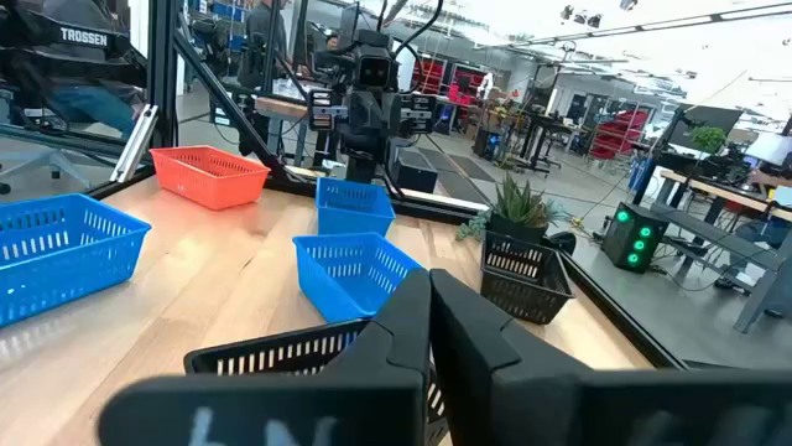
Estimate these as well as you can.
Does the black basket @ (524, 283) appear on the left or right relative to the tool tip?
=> Right.
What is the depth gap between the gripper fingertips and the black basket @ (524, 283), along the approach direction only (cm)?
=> About 31.6 centimeters.
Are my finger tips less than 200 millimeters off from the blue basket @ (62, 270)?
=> No.
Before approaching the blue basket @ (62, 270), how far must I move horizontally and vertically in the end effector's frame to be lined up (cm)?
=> Left by 28.2 centimeters, down by 9.5 centimeters.
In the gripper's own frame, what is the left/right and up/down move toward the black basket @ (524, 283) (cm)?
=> Right by 13.9 centimeters, down by 17.4 centimeters.
